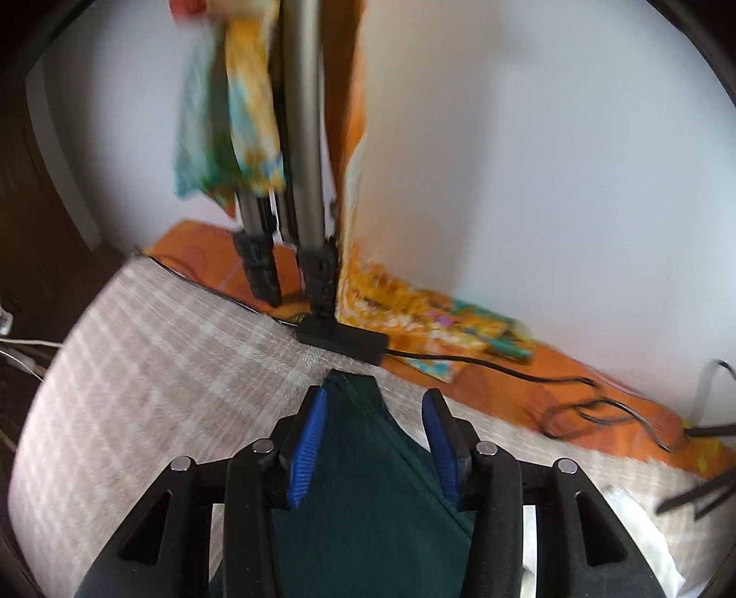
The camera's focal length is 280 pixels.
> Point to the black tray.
not in the image
> I'd like to know which is nearer the camera: point (139, 419) or point (281, 500).
point (281, 500)
> point (292, 428) or point (334, 551) nearer to camera
point (292, 428)
> Is there a dark green garment in this image?
yep
> Could you estimate how far the orange sheet seen at (506, 382) is from the camera? Say it as you would aloud.
one hundred eighty-six millimetres
